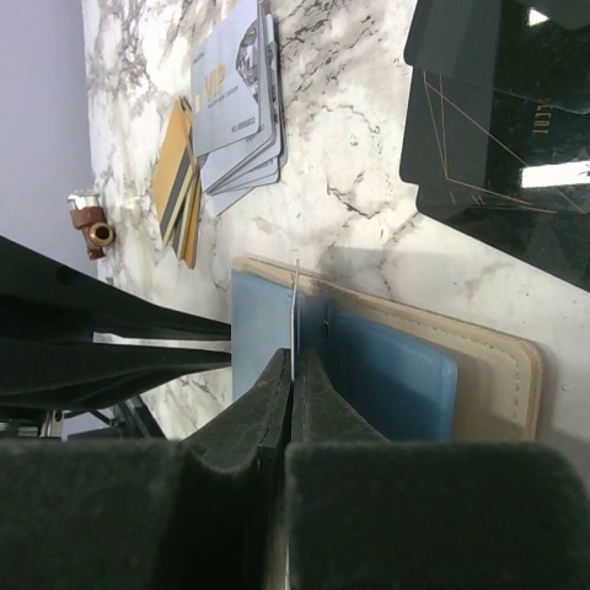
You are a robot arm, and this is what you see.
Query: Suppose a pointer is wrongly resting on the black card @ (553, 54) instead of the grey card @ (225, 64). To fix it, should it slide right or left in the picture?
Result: Left.
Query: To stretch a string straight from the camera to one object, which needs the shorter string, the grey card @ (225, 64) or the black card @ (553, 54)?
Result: The black card.
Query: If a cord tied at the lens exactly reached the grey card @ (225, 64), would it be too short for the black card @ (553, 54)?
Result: No.
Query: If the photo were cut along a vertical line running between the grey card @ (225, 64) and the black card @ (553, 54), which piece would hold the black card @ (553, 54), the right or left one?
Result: Right.
